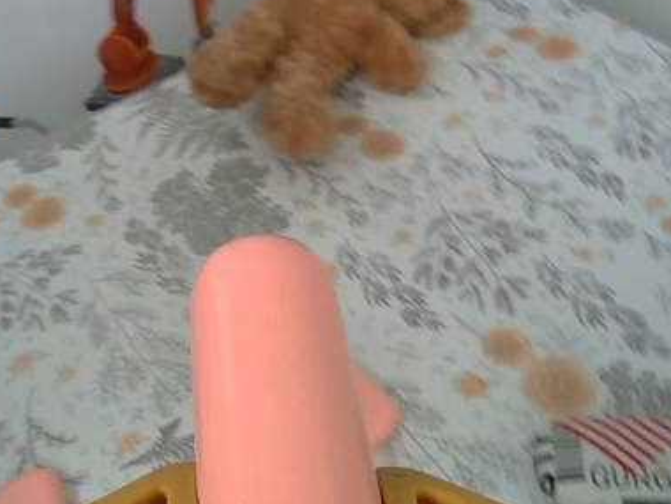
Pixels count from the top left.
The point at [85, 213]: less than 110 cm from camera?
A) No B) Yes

B

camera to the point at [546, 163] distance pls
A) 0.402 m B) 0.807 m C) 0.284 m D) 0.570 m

D

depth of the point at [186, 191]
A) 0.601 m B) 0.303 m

A

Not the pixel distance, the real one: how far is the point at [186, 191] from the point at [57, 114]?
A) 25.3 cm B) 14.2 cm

A

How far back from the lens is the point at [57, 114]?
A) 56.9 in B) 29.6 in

B

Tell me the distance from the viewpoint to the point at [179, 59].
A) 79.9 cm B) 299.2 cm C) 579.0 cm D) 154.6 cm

A

